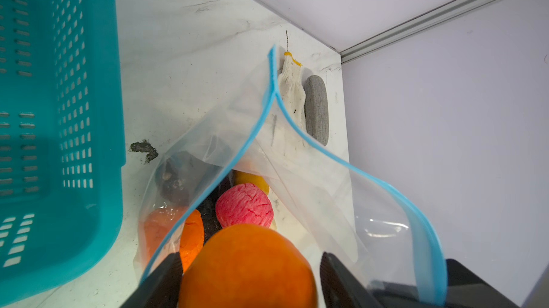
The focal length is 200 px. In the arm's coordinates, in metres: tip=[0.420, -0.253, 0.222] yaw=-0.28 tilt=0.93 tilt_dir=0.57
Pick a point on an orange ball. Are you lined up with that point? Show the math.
Orange ball: at (248, 278)
Going straight down, the gripper lands at: (252, 267)
Gap right in the picture ≈ -0.015 m
Gap up in the picture ≈ 0.004 m
Picture right, in the arm's axes = (cos(yaw), sin(yaw)) = (cos(-0.28), sin(-0.28)) = (0.961, -0.276)
Picture up, in the arm's axes = (-sin(yaw), cos(yaw)) = (0.276, 0.961)
Move = gap right × picture right + gap up × picture up = -0.015 × (0.961, -0.276) + 0.004 × (0.276, 0.961) = (-0.013, 0.008) m
Target = tip + move = (0.420, -0.253) + (-0.013, 0.008) = (0.407, -0.245) m
Distance to move = √((-0.013)² + 0.008²) = 0.015 m
Lined up (within 0.02 m)? 0.015 < 0.02, so yes
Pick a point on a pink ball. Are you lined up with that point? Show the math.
Pink ball: at (245, 205)
Going straight down, the gripper lands at: (252, 267)
Gap right in the picture ≈ 0.087 m, after correcting for the viewing angle (in raw pixels, the point is left of the landing spot)
Gap up in the picture ≈ 0.018 m
Picture right, in the arm's axes = (cos(yaw), sin(yaw)) = (cos(-0.28), sin(-0.28)) = (0.961, -0.276)
Picture up, in the arm's axes = (-sin(yaw), cos(yaw)) = (0.276, 0.961)
Move = gap right × picture right + gap up × picture up = 0.087 × (0.961, -0.276) + 0.018 × (0.276, 0.961) = (0.089, -0.007) m
Target = tip + move = (0.420, -0.253) + (0.089, -0.007) = (0.509, -0.260) m
Distance to move = √(0.089² + (-0.007)²) = 0.089 m
Lined up (within 0.02 m)? 0.089 ≥ 0.02, so no
